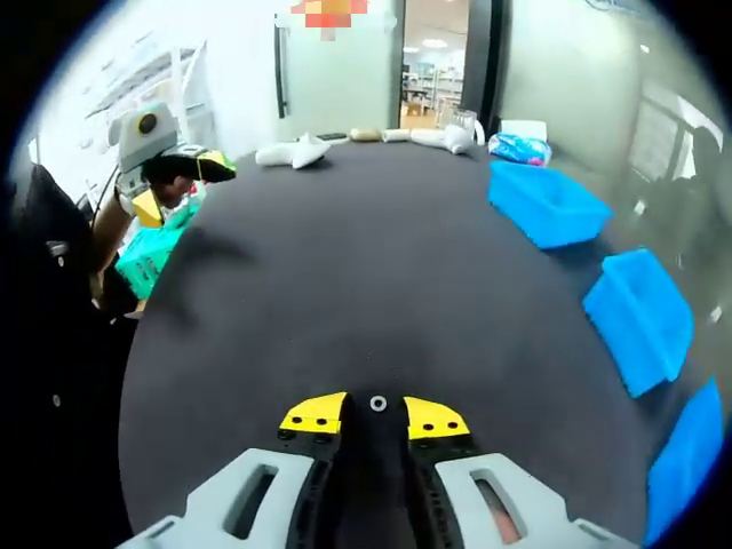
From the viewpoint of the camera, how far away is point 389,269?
191 mm

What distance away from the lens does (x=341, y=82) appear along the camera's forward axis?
1106 mm

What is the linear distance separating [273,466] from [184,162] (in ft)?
0.88

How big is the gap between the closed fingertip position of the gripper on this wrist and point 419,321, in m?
0.04

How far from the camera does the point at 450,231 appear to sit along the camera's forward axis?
0.23 m

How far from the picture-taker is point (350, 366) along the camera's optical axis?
135 mm

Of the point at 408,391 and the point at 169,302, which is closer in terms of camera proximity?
the point at 408,391

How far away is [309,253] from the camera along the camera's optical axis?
0.665 feet

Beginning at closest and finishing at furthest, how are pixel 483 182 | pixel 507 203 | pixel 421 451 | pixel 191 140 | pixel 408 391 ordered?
pixel 421 451
pixel 408 391
pixel 507 203
pixel 483 182
pixel 191 140

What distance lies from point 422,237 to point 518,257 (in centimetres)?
9.8

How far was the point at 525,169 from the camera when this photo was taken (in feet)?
0.85

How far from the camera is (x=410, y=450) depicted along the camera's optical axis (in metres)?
0.07

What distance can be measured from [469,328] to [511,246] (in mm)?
119

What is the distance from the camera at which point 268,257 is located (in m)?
0.20

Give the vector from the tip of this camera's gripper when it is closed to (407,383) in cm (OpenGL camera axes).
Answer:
(0.6, -0.3, -0.1)

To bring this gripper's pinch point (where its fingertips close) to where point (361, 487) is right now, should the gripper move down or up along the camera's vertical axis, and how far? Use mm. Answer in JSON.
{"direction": "down", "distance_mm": 46}

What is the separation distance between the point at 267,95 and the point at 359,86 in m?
0.60

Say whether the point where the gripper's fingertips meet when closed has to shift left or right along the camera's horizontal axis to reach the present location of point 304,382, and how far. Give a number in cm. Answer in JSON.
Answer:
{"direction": "left", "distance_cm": 5.3}

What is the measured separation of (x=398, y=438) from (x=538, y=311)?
0.14 m

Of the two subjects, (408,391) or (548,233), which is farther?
(548,233)

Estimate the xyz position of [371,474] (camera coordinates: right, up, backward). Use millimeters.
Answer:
(-3, -96, -93)

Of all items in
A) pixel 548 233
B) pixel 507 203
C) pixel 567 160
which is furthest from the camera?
pixel 567 160

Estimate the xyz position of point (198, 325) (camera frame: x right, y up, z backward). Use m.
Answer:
(-0.138, -0.033, -0.147)

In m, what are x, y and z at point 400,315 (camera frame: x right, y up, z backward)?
(0.016, -0.022, -0.161)

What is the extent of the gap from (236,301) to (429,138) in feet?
1.53

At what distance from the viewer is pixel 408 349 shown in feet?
0.47
